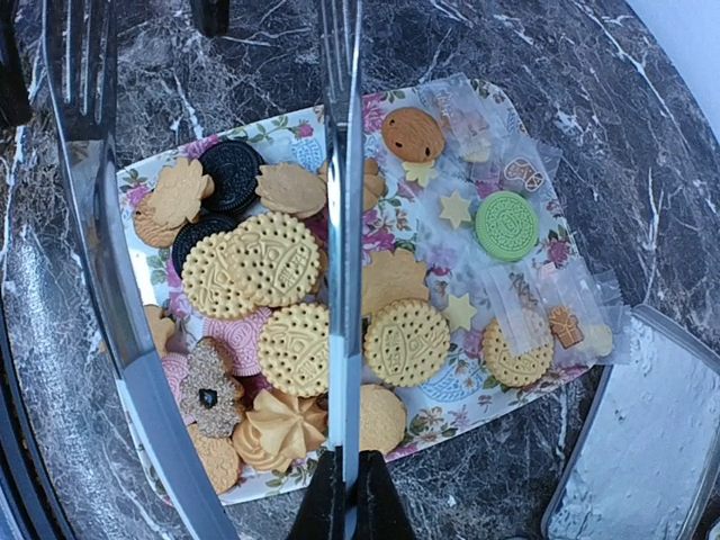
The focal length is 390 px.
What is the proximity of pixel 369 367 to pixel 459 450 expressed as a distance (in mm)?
81

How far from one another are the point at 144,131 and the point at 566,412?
35.0cm

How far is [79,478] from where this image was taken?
18.7cm

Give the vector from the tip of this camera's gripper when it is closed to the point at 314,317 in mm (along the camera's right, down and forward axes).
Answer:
(-18, -29, 97)

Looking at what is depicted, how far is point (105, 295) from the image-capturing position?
0.209 ft

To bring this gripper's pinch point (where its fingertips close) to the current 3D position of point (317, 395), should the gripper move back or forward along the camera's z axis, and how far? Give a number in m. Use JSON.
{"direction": "forward", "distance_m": 0.103}

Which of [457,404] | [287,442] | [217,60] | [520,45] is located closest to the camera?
[287,442]

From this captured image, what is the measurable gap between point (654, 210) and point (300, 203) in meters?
0.289

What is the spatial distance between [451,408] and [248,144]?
0.645 ft

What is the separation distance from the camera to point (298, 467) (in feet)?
0.642

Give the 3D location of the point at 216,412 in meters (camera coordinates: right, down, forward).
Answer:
(-0.069, 0.073, 0.183)

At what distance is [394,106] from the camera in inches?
9.42

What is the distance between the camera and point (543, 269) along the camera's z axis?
22.6 centimetres

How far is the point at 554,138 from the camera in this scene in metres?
0.257

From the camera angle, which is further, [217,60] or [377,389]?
[217,60]

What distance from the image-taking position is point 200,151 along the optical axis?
21.9cm

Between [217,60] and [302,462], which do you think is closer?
[302,462]

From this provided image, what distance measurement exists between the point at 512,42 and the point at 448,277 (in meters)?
0.224

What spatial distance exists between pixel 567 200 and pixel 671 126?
0.632ft

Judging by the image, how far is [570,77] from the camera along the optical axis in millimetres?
272

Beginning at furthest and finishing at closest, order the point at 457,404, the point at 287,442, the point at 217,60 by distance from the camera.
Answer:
the point at 217,60
the point at 457,404
the point at 287,442

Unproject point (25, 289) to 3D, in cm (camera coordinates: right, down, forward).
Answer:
(-23.1, 1.3, 20.7)

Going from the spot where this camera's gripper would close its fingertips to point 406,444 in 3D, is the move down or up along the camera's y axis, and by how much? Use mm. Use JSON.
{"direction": "down", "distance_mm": 44}

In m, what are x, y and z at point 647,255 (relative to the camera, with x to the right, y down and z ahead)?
(0.238, -0.012, 0.245)

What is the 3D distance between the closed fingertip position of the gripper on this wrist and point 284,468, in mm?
117

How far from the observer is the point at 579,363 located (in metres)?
0.211
